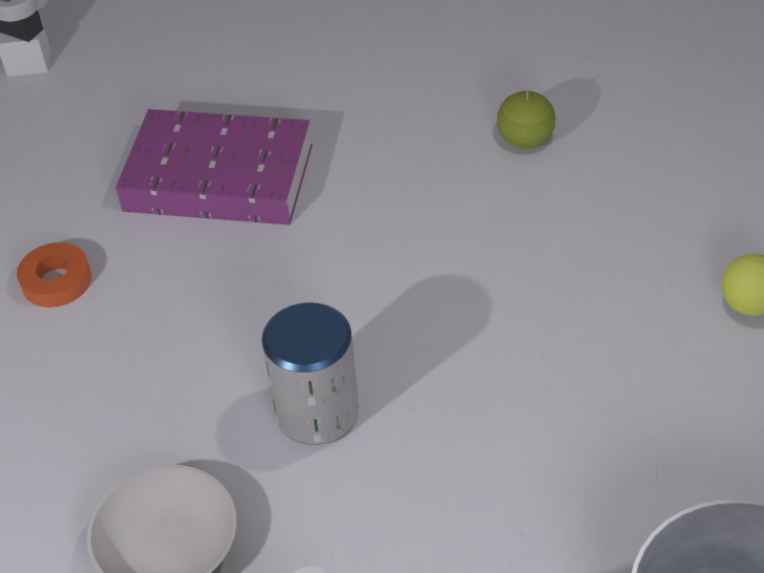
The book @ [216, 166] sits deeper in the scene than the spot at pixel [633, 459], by 22 centimetres.
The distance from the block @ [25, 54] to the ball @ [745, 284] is 83 centimetres.
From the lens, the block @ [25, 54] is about 146 centimetres away.
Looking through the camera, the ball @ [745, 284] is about 115 centimetres away.
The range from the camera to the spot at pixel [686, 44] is 146 centimetres.
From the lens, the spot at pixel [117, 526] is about 106 centimetres away.
